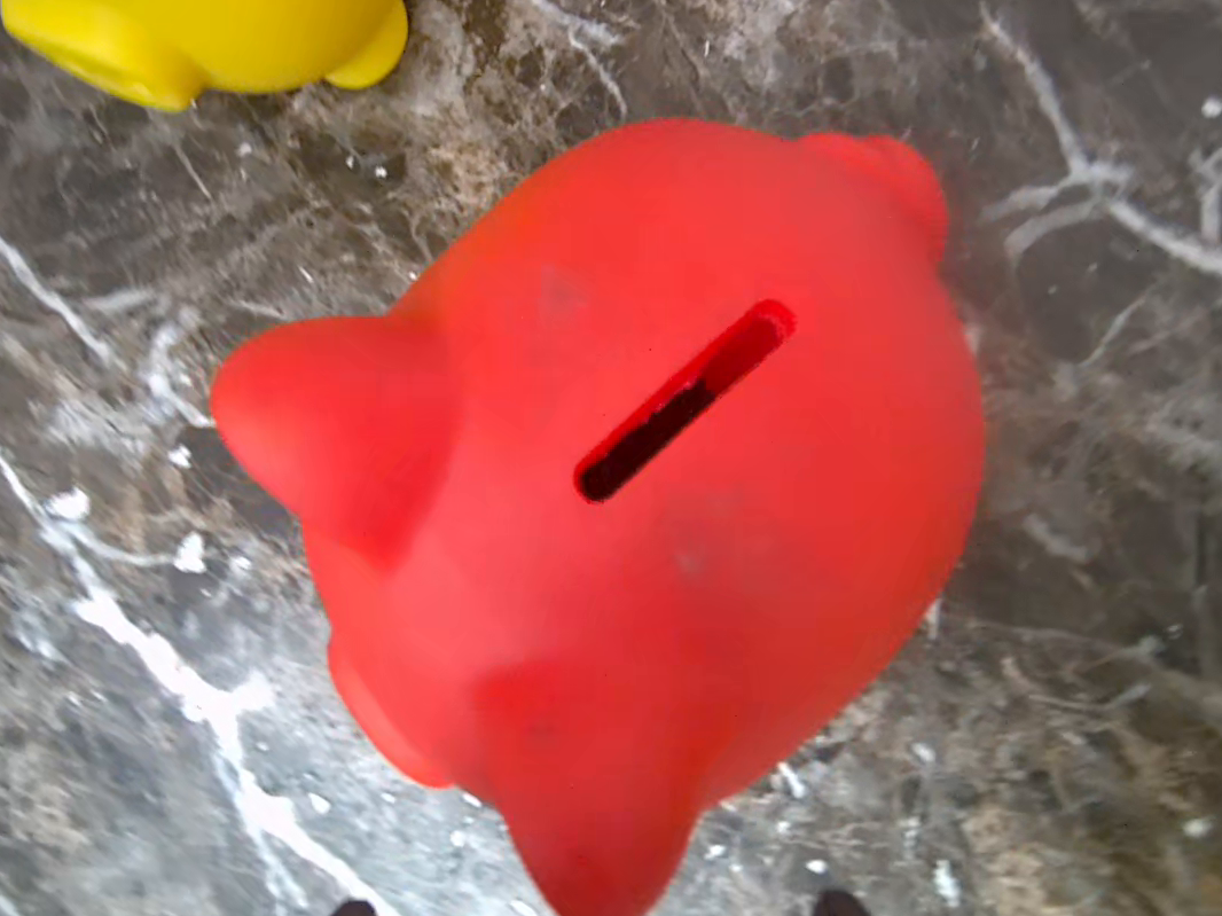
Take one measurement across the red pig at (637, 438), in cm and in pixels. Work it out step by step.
Real size ≈ 7.8 cm
Edge pixels: (499, 204), (814, 735)
Apparent size = √((814 − 499)² + (735 − 204)²) = 617 px
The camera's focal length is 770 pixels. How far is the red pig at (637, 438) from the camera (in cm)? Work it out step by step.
Distance = focal length × real size / apparent size = 770 × 7.8 / 617 = 9.7 cm
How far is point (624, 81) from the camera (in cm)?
19.8
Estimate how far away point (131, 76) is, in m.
0.158
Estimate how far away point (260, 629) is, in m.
0.208
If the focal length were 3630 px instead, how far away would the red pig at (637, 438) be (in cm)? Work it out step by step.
Distance = focal length × real size / apparent size = 3630 × 7.8 / 617 = 45.9 cm
